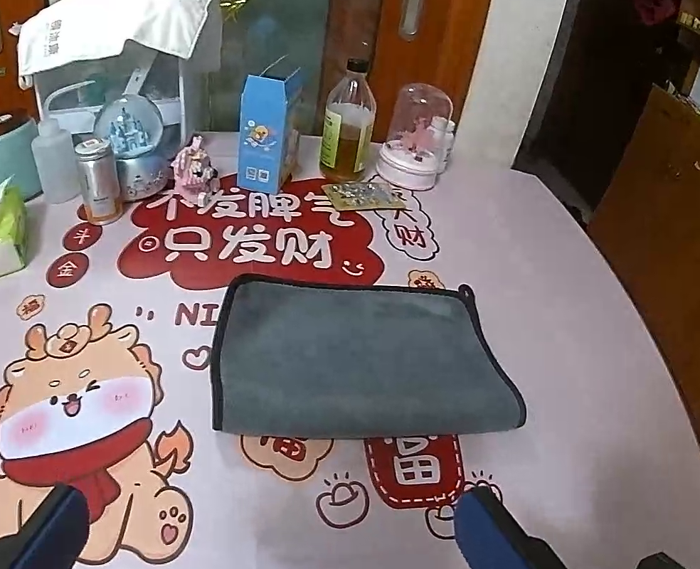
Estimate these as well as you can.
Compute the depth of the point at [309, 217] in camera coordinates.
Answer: 60.6 cm
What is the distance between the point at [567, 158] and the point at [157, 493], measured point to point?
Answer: 355.3 cm
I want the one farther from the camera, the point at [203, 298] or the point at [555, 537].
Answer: The point at [203, 298]
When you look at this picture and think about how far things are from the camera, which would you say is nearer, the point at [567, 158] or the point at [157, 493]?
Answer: The point at [157, 493]
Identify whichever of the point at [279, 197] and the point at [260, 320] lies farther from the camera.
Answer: The point at [279, 197]
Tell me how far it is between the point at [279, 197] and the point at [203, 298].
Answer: 23.3 cm
